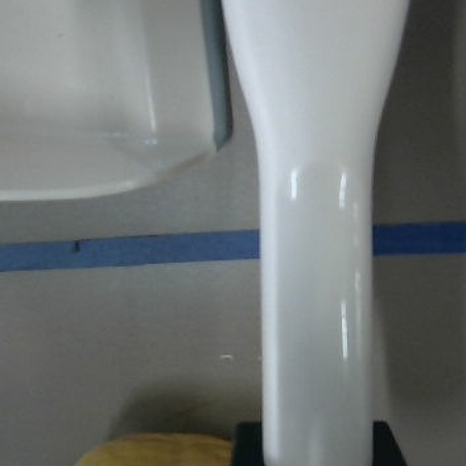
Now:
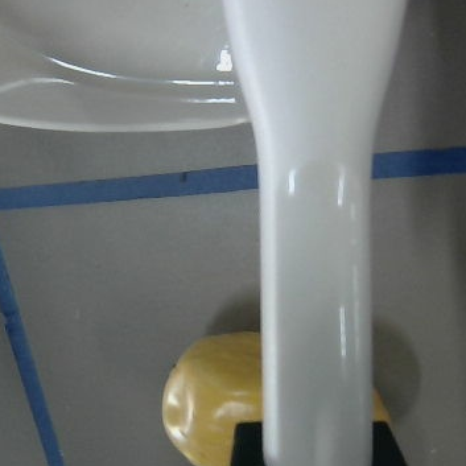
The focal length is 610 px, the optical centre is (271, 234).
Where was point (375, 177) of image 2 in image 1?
hidden
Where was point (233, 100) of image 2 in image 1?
[131, 159]
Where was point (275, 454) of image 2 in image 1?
moved
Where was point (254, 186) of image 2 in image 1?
[162, 261]
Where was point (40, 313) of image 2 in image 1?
out of view
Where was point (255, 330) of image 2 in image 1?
[168, 428]
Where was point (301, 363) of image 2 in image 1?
moved
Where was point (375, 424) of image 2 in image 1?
on the gripper
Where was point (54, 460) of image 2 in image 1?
out of view
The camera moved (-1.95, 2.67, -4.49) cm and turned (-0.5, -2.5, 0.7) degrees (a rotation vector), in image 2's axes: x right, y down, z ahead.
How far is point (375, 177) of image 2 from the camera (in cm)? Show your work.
Same point in image 1: hidden, so can't triangulate
Estimated depth ≈ 23.3 cm
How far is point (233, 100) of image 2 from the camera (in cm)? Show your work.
Same point in image 1: (131, 159)
Lens distortion: small
With the camera's turn undone = (131, 159) rotated by (0.5, 2.5, -0.7) degrees = (158, 156)
Disparity in x = 158 - 233 = -75 px
Pixels from centre = 158 - 271 = -113 px
Depth = (focal length * move right - pixels from centre * move ahead) / disparity = (610 * (-1.95) - (-113) * (-4.49)) / (-75) = (-1189.5 - 507.37) / (-75) = -1696.87 / (-75) = 22.6 cm
